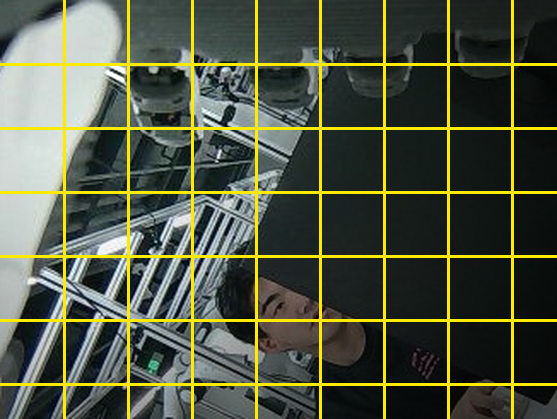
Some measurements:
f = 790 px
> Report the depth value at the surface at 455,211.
68.4 centimetres.
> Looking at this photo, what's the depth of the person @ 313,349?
133.6 centimetres.
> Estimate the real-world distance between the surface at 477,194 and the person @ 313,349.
70.9 centimetres.
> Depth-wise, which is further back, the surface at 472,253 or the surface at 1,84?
The surface at 472,253.
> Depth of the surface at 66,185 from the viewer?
10.0 centimetres.
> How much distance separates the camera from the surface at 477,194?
68.3 centimetres.
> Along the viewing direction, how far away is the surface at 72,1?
9.2 centimetres.
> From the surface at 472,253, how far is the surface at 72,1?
62.9 centimetres.
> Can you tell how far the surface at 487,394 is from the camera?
112.7 centimetres.
